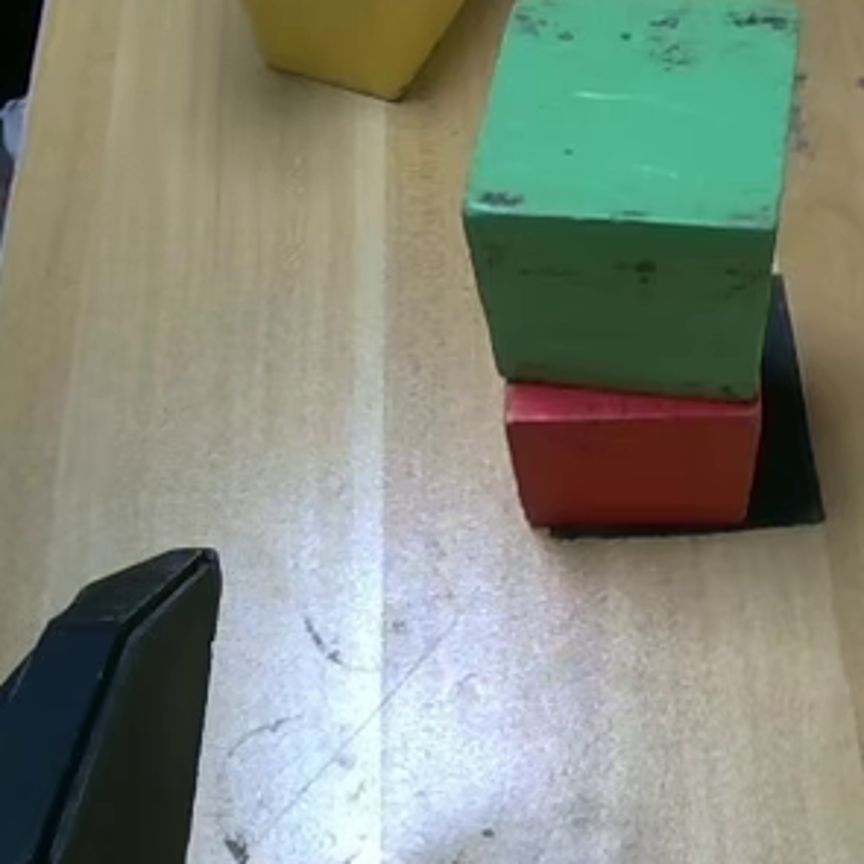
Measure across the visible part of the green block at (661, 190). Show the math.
Physical span ≈ 3.8 cm
Edges: (474, 173), (780, 202)
Span in pixels = √((780 − 474)² + (202 − 173)²) = 307 px
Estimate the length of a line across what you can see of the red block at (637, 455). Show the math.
Physical span ≈ 3.9 cm
Edges: (511, 455), (754, 455)
Span in pixels = 754 − 511 = 243 px
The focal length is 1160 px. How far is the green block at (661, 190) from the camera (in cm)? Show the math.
Depth = focal length × physical span ÷ span in pixels = 1160 × 3.8 ÷ 307 = 14.4 cm
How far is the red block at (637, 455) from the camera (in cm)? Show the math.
Depth = focal length × physical span ÷ span in pixels = 1160 × 3.9 ÷ 243 = 18.6 cm
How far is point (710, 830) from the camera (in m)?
0.187
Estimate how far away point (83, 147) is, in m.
0.279
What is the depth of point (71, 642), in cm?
9.8
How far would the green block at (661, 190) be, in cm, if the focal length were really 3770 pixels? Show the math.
Depth = focal length × physical span ÷ span in pixels = 3770 × 3.8 ÷ 307 = 46.7 cm
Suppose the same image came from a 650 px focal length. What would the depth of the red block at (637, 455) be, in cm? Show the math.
Depth = focal length × physical span ÷ span in pixels = 650 × 3.9 ÷ 243 = 10.4 cm
